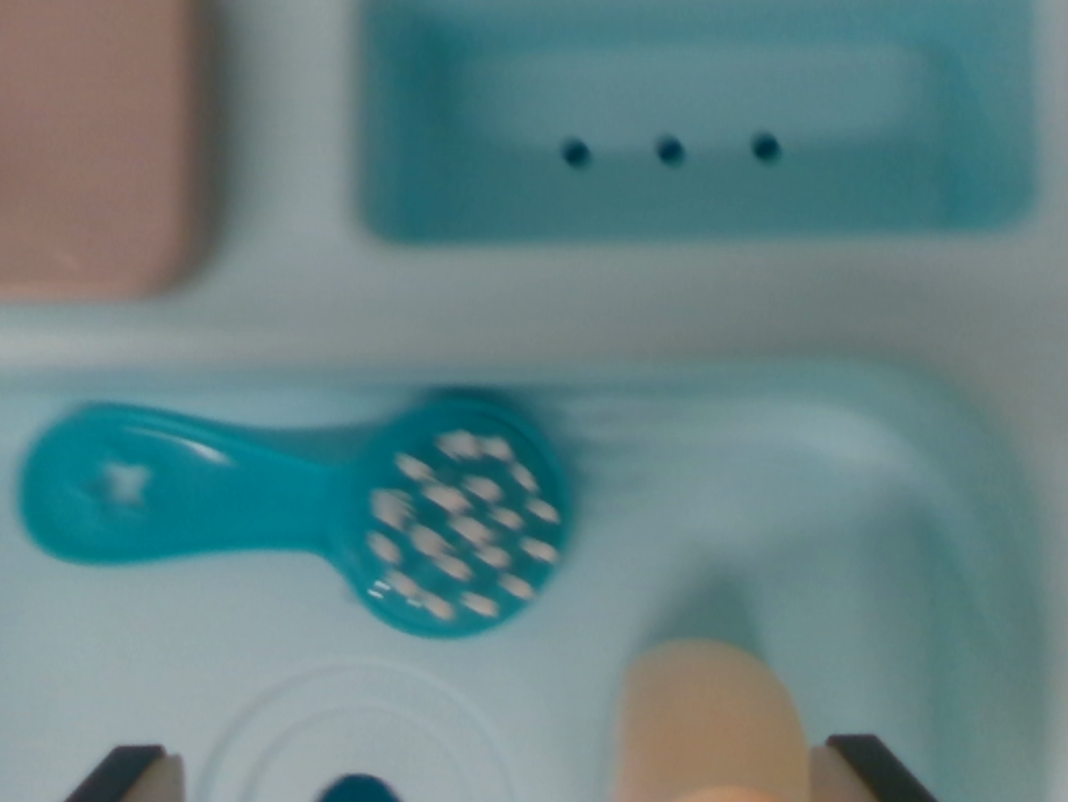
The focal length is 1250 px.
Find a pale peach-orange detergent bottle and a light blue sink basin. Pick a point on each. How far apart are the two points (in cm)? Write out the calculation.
Pale peach-orange detergent bottle: pixel (716, 730), depth ≈ 17.4 cm
Light blue sink basin: pixel (908, 514), depth ≈ 21.8 cm
Difference in the image plane ≈ 4.7 cm
Depth difference = 21.8 − 17.4 = 4.4 cm
Distance = √(difference in the image plane² + depth difference²) = √(4.7² + 4.4²) = 6.4 cm
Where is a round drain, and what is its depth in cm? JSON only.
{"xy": [355, 761], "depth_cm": 23.3}
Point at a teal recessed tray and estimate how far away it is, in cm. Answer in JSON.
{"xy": [702, 91], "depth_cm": 21.2}
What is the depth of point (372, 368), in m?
0.18
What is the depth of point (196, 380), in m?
0.20
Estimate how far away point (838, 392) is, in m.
0.20
